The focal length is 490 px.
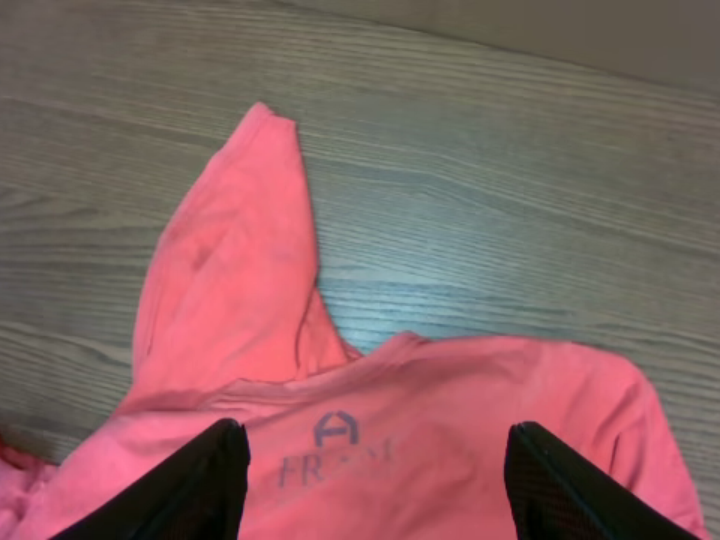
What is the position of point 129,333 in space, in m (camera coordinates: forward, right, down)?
(0.443, -0.207, 0.057)

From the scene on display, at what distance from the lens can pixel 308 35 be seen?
1.632ft

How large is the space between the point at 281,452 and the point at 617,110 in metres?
0.46

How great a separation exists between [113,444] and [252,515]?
12.6 cm

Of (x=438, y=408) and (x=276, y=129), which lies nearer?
(x=438, y=408)

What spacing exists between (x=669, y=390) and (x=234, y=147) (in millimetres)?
461

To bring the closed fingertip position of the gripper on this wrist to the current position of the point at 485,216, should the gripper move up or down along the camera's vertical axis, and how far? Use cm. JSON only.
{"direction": "up", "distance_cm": 8.5}

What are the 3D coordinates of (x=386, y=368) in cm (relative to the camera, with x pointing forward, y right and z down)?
(43.3, 2.4, 8.7)

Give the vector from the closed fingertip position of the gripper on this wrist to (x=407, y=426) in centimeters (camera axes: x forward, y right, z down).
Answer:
(32.7, 3.8, 10.2)

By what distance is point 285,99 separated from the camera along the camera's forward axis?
484 mm

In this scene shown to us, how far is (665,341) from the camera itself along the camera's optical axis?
0.43 m

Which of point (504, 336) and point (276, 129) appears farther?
point (276, 129)

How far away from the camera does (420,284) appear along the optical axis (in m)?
0.45

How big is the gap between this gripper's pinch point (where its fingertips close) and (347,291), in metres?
0.35

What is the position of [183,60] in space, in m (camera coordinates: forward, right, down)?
(0.494, -0.178, -0.211)

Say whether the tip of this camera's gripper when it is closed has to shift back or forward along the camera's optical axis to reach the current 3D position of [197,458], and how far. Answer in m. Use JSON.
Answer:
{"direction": "back", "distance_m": 0.020}

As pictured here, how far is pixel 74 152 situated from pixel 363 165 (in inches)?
11.06

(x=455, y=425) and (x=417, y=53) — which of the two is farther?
(x=417, y=53)

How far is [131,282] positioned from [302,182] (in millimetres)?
182

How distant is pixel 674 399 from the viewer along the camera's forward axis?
0.42m

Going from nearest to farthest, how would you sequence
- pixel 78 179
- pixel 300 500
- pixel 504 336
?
pixel 300 500
pixel 504 336
pixel 78 179

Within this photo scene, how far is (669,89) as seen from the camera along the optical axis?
0.48m

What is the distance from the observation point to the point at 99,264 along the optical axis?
1.492 feet

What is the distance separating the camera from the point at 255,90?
487mm

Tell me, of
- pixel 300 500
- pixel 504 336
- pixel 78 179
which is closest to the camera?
pixel 300 500

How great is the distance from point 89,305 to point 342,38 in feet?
1.17

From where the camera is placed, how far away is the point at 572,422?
42.2 cm
